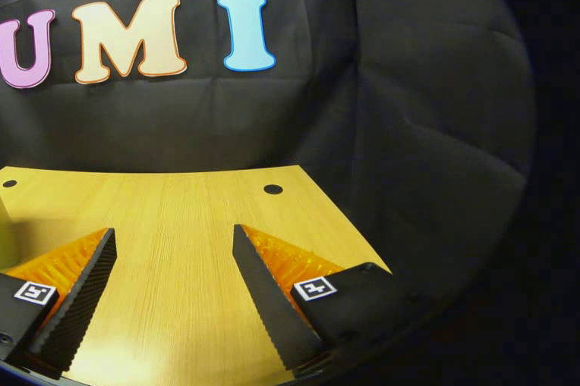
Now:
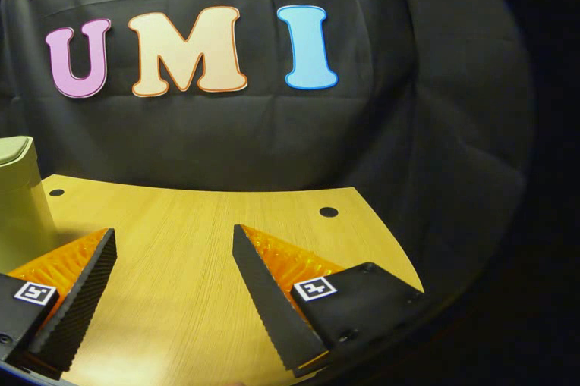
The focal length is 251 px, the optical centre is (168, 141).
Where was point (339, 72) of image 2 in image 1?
[277, 54]
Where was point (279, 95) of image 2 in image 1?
[218, 77]
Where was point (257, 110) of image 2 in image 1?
[197, 92]
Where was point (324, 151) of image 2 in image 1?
[265, 130]
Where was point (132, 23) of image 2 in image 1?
[75, 13]
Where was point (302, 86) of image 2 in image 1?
[240, 68]
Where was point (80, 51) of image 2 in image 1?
[26, 42]
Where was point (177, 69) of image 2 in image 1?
[118, 55]
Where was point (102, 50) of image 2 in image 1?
[47, 40]
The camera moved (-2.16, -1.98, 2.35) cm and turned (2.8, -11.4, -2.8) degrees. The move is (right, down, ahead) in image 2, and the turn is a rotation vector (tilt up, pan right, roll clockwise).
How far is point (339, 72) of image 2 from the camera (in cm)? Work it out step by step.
In image 1: (277, 54)
Lens distortion: too large to triangulate
Depth by eye: about 59.5 cm
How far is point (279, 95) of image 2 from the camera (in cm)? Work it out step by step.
In image 1: (218, 77)
Lens distortion: too large to triangulate
Depth by eye: about 65.8 cm
